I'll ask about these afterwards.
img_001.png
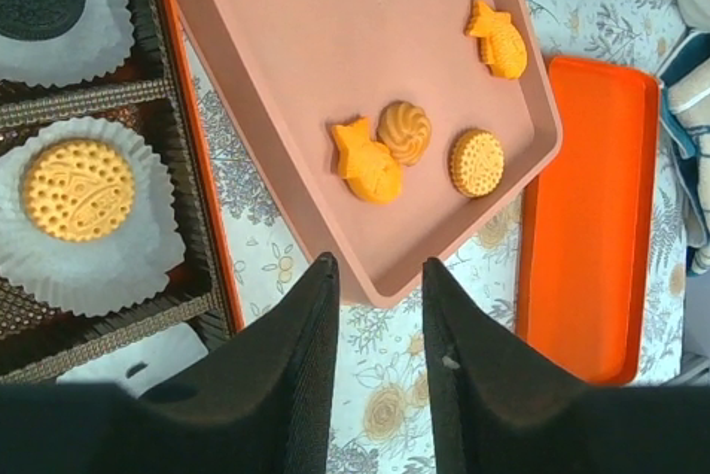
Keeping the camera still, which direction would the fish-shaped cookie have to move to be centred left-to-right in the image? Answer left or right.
left
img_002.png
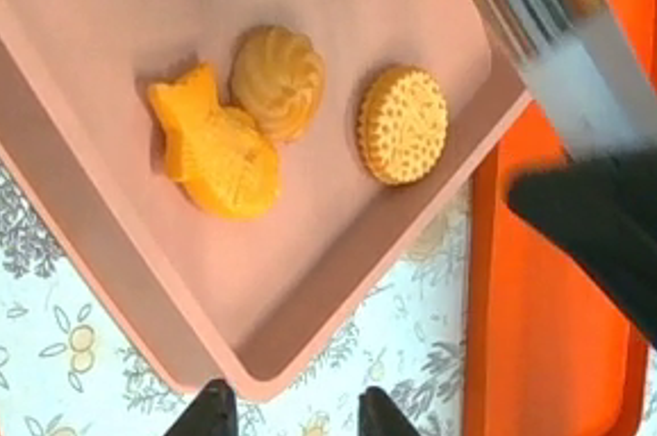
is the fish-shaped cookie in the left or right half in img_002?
left
